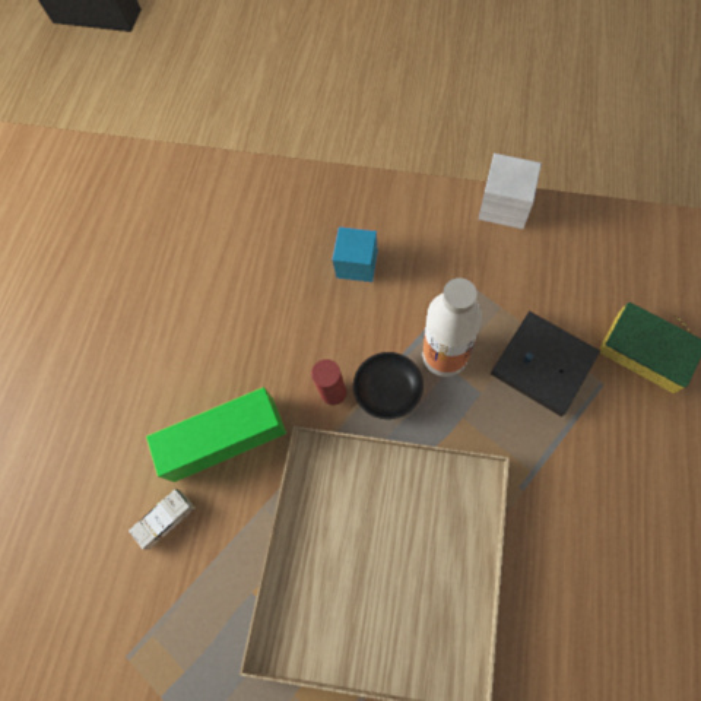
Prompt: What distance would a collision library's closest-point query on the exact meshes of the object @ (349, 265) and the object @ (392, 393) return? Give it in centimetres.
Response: ~9.9cm

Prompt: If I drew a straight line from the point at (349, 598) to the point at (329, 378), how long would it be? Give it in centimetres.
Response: ~22.0cm

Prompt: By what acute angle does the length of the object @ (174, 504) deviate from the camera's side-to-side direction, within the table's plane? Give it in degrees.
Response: ~43 degrees

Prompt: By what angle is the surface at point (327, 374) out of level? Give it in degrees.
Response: ~1 degree

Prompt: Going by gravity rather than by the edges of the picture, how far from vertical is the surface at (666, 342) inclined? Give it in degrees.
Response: ~90 degrees

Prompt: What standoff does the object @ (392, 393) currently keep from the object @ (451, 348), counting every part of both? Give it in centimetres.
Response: ~1.3cm

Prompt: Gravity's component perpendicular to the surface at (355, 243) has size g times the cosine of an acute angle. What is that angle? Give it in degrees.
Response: ~0 degrees

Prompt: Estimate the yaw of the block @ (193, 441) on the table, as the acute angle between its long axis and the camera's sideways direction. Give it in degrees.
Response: ~23 degrees

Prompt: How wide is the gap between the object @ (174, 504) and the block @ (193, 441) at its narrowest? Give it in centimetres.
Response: ~1.1cm

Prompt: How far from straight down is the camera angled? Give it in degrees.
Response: ~21 degrees

